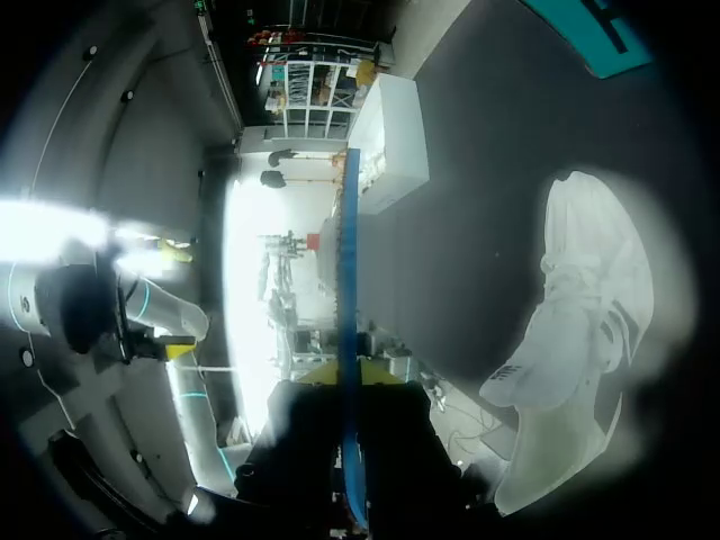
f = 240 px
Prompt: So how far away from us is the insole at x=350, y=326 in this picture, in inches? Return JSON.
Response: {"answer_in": 3.5}

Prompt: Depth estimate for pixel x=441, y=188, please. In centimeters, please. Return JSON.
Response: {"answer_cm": 40.6}

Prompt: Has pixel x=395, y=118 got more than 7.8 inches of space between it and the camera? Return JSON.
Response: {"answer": true}

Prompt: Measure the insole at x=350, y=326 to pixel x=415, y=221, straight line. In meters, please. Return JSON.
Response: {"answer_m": 0.477}

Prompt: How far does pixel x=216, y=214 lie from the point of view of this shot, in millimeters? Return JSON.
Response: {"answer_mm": 4305}

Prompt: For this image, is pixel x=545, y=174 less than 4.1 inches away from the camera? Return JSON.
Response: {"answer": false}

